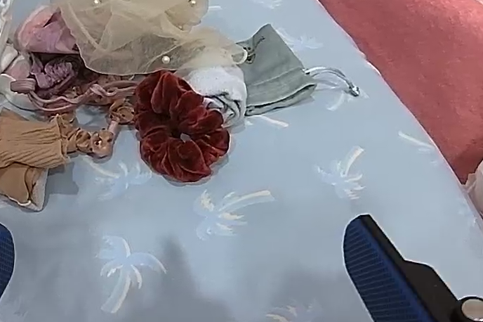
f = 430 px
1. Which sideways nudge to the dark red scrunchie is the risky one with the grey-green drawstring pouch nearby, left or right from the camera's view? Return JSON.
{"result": "right"}
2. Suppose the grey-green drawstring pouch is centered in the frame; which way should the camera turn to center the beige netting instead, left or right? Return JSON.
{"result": "left"}
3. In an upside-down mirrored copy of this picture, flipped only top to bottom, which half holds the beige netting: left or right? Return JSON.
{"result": "left"}
